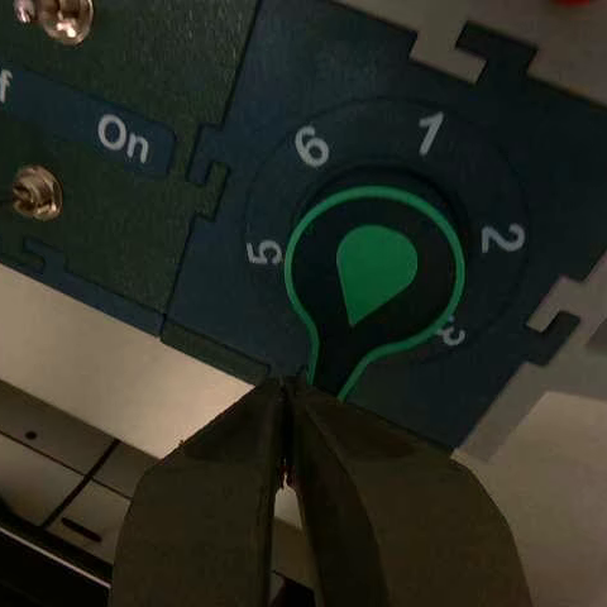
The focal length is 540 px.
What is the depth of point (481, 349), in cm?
14.6
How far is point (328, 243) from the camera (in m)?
0.124
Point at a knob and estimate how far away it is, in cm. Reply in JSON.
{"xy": [374, 273], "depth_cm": 12.4}
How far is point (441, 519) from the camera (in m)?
0.072
